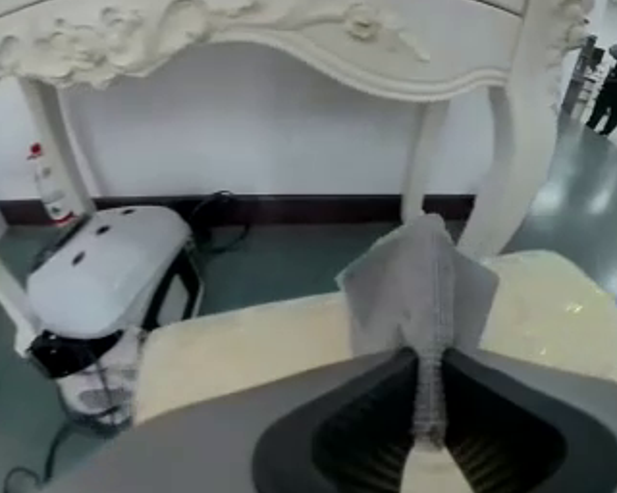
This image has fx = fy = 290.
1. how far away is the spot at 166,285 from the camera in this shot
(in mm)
Around 563 mm.
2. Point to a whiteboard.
I can't spot any whiteboard.
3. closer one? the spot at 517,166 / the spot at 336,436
The spot at 336,436.
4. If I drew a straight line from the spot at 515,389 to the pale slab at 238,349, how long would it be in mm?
Close to 158 mm.
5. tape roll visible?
No.
